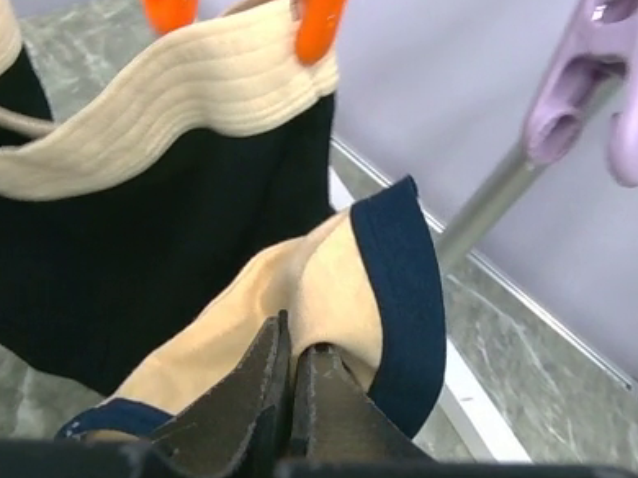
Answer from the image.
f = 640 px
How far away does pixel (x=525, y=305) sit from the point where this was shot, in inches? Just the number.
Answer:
23.3
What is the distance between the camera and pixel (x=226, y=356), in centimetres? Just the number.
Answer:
14.4
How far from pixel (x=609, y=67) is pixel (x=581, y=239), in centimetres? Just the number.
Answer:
51.6
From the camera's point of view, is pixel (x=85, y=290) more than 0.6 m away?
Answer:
Nope.
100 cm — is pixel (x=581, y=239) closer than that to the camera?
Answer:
Yep.
